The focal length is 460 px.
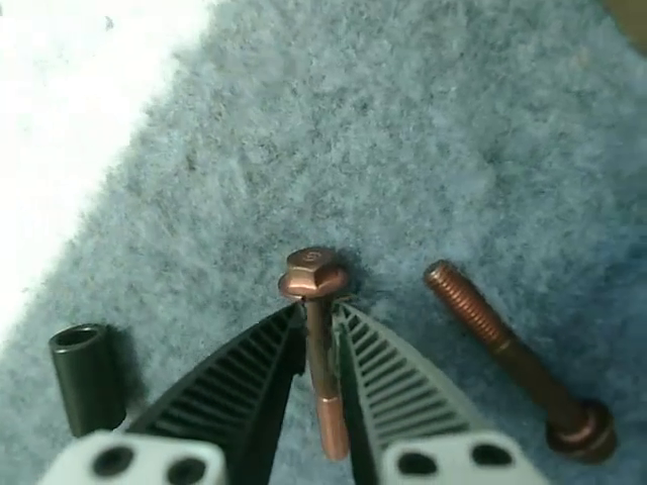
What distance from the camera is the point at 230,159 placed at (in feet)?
0.445

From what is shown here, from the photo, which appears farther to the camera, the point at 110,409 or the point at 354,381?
the point at 110,409

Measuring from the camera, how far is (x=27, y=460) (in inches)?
7.03

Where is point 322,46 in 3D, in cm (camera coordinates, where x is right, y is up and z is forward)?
(0.0, 5.3, 12.4)

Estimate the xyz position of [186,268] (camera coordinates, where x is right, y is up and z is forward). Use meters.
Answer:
(-0.044, -0.008, 0.147)

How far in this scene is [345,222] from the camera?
13.7cm

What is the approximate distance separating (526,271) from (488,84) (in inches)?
2.15

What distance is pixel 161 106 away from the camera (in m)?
0.134

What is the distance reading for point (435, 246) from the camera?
136 mm

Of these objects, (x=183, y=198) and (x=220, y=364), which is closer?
(x=220, y=364)

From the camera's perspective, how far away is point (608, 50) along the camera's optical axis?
0.381 feet

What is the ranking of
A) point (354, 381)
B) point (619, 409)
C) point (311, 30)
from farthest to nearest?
1. point (619, 409)
2. point (311, 30)
3. point (354, 381)

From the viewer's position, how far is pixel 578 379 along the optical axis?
0.142 meters

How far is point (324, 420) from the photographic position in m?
0.148

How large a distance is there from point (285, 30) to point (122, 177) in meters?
0.066

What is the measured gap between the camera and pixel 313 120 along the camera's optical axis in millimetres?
130

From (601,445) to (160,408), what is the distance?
124 mm

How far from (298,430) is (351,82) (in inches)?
4.59

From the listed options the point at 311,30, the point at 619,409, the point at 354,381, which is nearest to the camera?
the point at 354,381

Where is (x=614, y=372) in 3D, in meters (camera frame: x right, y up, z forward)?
(0.089, -0.040, 0.140)

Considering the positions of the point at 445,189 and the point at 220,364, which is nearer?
the point at 220,364

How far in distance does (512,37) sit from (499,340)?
0.271ft

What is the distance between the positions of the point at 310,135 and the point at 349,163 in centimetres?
1.4
